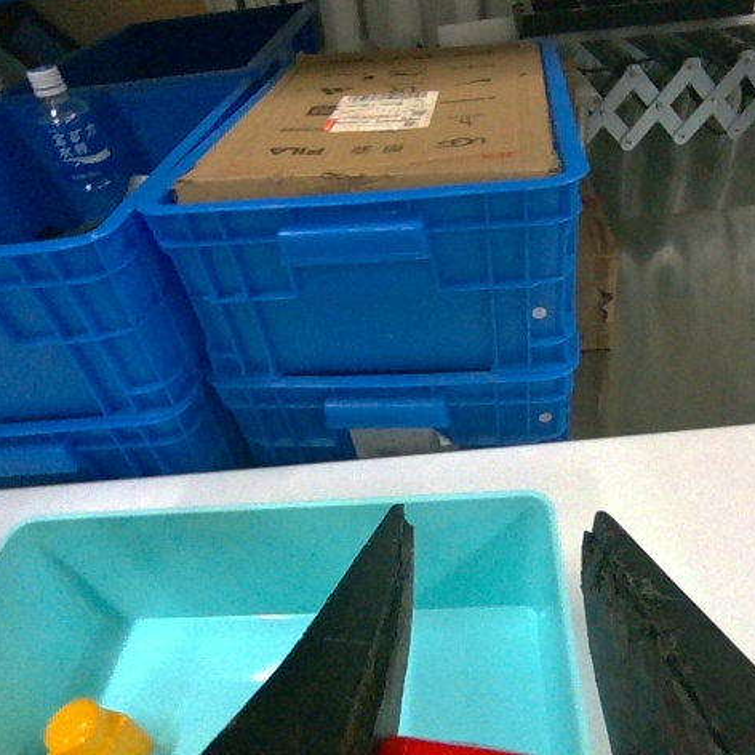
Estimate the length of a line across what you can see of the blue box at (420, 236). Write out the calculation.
Physical span ≈ 29.7 cm
Opposite edges: (188, 290), (579, 200)
Span in pixels = √((579 − 188)² + (290 − 200)²) = 401 px
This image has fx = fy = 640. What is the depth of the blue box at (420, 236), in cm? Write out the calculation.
Depth = focal length × physical span / span in pixels = 640 × 29.7 / 401 = 47.4 cm
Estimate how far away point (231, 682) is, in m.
0.387
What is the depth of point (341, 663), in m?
0.069
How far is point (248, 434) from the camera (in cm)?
58.2
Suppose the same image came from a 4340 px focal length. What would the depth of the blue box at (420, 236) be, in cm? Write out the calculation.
Depth = focal length × physical span / span in pixels = 4340 × 29.7 / 401 = 321.4 cm
